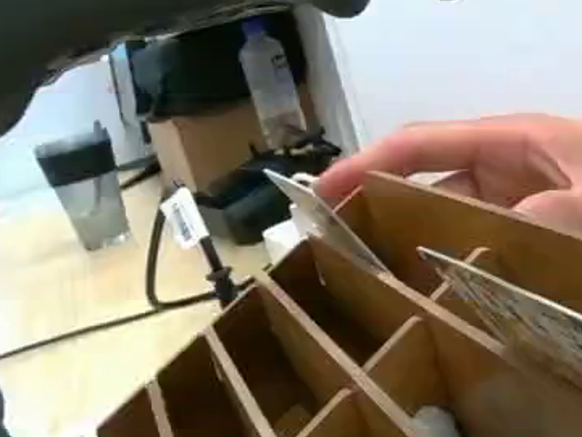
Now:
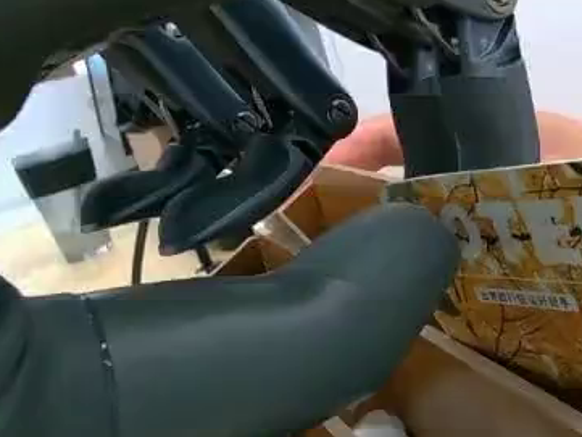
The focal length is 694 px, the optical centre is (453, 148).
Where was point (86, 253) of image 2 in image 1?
[104, 241]
